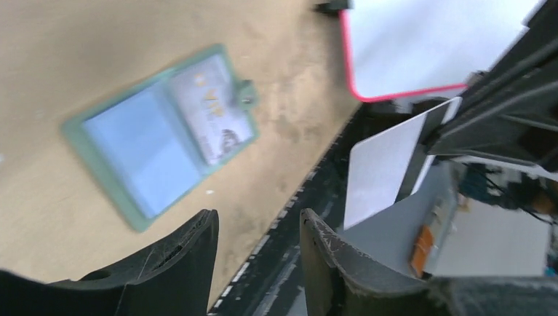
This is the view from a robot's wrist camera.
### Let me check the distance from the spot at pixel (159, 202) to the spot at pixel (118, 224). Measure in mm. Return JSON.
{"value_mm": 37}

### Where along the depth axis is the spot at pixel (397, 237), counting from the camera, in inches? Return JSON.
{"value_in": 25.4}

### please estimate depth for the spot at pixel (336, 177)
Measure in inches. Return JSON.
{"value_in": 18.4}

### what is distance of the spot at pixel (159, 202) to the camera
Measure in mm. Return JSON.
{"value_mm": 270}

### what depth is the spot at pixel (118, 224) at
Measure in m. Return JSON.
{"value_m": 0.247}

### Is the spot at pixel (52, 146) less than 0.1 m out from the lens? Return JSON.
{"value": false}

